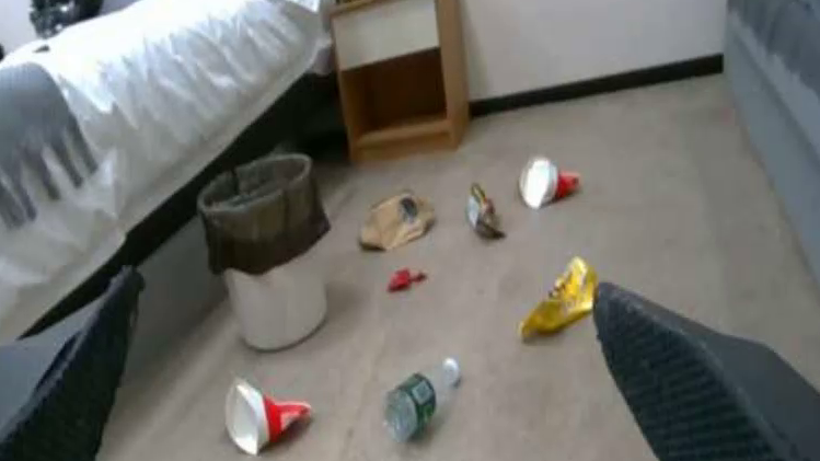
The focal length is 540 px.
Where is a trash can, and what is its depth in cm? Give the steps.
Position in the image: (263, 214)
Edges: (211, 270), (316, 240)
Apparent size = √((316 - 211)² + (270 - 240)²) = 109 px
Actual size ≈ 22.0 cm
Depth = focal length · actual size / apparent size = 540 · 22.0 / 109 = 109.0 cm
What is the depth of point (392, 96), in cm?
213.4
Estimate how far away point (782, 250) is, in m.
0.962
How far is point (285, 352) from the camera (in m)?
1.142
